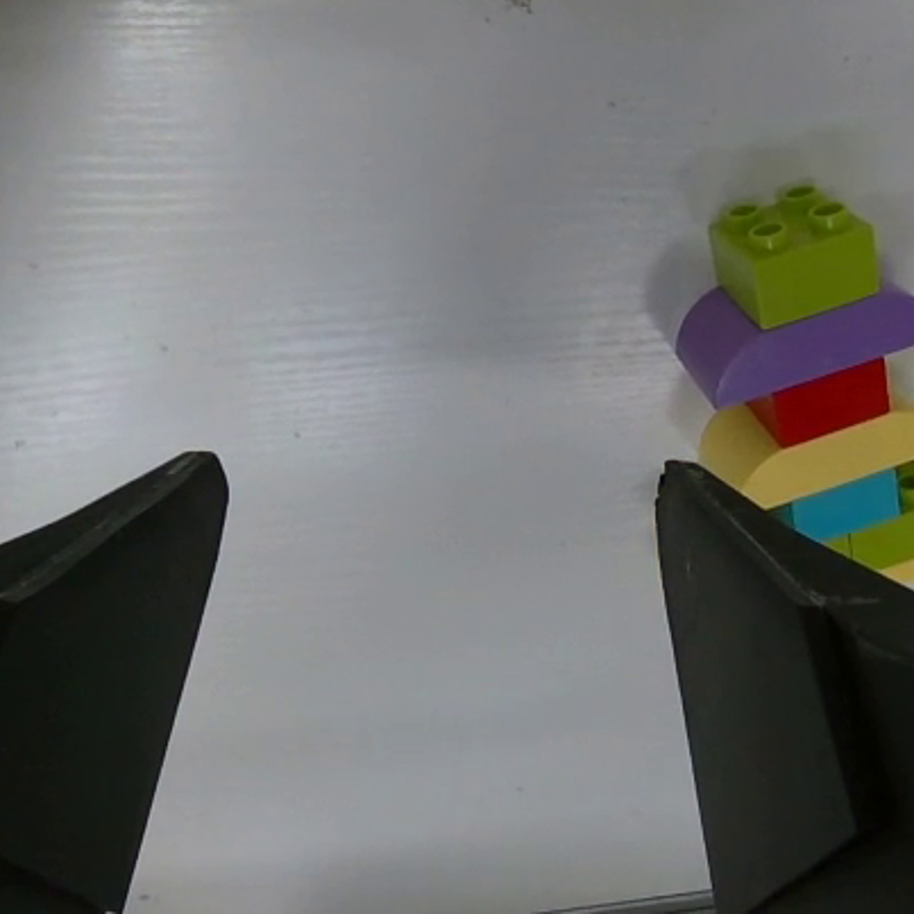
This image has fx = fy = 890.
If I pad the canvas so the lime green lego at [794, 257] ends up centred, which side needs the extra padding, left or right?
right
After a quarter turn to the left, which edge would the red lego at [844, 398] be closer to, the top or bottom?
top
